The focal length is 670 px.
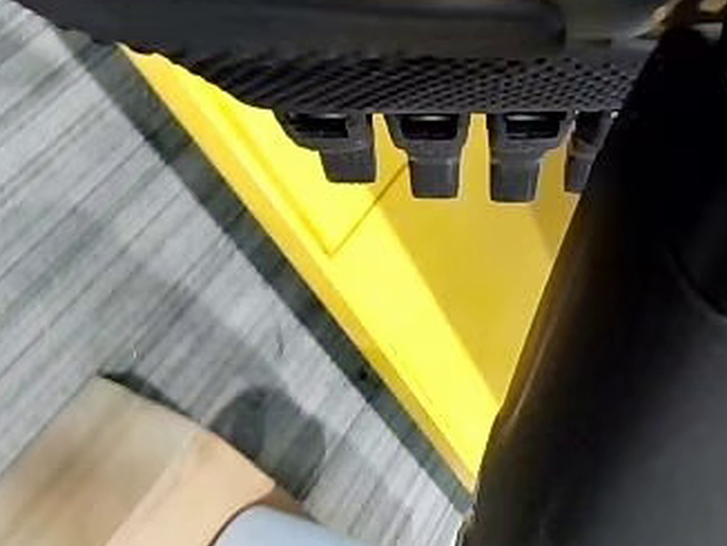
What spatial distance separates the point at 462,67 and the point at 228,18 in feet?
0.10

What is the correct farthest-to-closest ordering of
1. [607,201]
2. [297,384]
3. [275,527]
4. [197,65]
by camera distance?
[297,384] > [275,527] > [197,65] > [607,201]

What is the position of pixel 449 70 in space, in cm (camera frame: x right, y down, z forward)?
(1.1, -2.5, 8.3)

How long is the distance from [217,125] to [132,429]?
0.968 ft

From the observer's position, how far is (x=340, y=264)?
69.0 cm

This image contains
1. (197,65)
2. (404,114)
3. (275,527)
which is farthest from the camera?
(275,527)

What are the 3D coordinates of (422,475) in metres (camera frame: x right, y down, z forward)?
(0.100, 0.335, 1.134)

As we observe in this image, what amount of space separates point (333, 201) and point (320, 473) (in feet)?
1.53

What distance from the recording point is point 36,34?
2.234 ft

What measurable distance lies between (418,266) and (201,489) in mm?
311

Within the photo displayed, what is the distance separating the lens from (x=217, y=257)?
0.83 metres

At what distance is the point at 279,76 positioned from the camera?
9.7 cm

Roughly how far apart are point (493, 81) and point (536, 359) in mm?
38

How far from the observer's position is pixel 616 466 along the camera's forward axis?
6.4cm

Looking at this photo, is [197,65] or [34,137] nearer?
[197,65]

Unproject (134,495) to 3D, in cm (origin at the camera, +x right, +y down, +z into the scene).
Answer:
(-18.7, 18.6, 62.0)

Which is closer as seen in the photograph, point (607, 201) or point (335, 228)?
point (607, 201)

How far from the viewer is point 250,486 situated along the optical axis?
0.69 metres

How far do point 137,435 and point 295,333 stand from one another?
283mm

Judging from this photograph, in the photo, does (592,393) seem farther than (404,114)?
No

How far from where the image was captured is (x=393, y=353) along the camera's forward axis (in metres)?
0.77

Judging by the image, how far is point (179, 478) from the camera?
64.0 cm

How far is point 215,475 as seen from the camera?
66.3 centimetres
